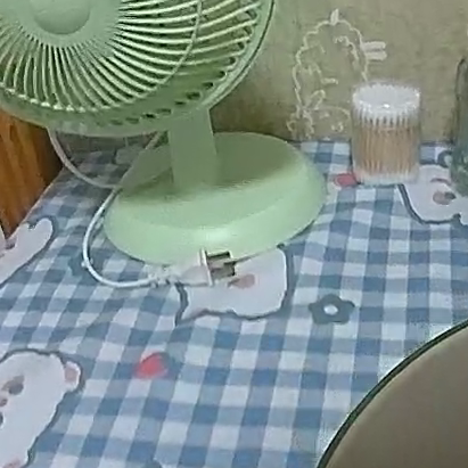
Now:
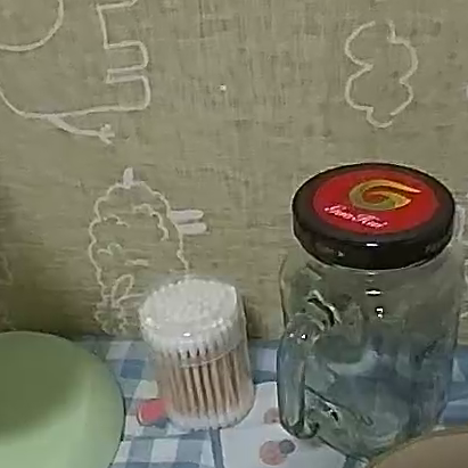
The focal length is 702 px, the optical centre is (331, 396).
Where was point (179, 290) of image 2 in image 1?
[374, 89]
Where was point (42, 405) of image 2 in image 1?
[268, 167]
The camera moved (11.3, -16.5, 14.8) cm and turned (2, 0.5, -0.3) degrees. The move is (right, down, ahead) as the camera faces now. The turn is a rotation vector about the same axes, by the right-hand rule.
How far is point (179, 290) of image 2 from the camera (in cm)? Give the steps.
In image 1: (374, 89)
Lens distortion: too large to triangulate
Depth ≈ 36.9 cm
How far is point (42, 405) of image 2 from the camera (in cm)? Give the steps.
In image 1: (268, 167)
Lens distortion: too large to triangulate
Depth ≈ 38.0 cm
